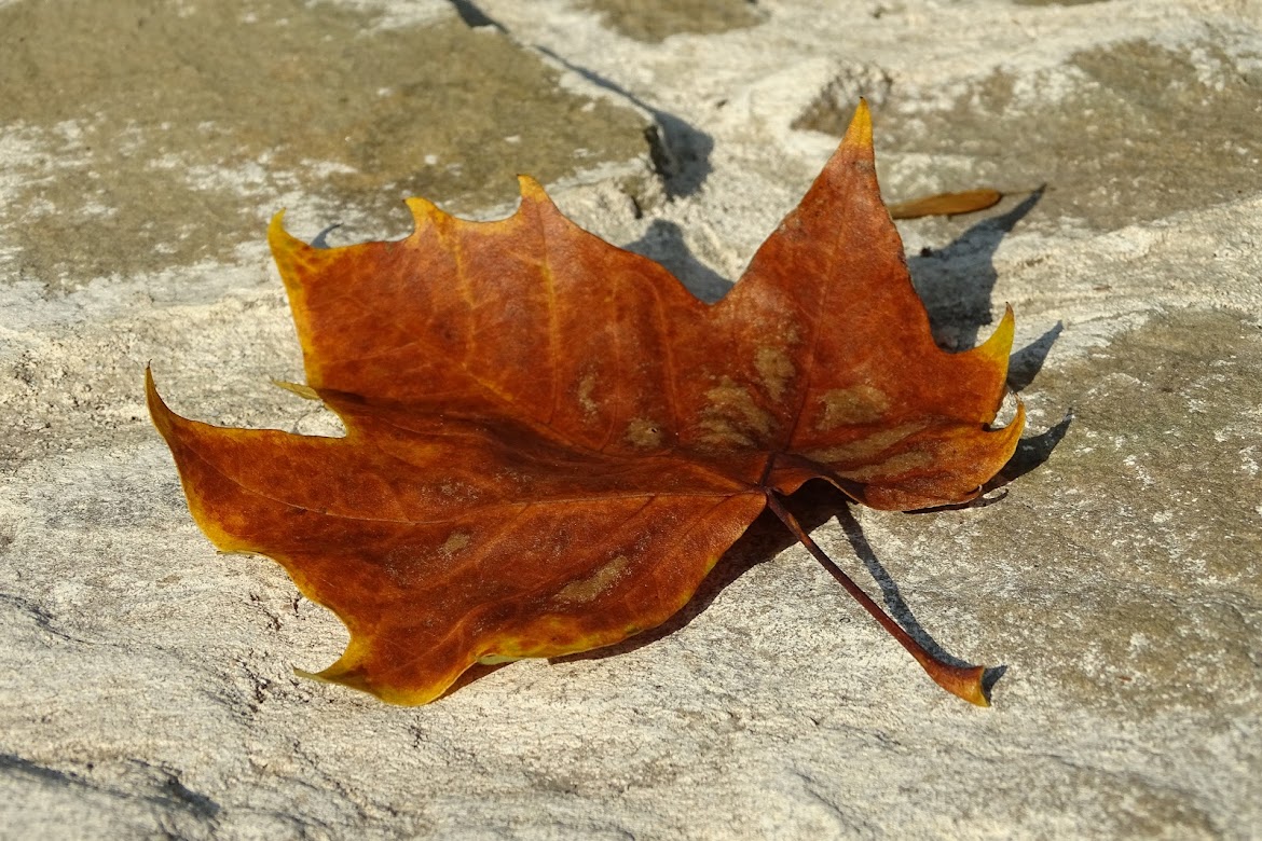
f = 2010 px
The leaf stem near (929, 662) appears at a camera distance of 35.4 cm.
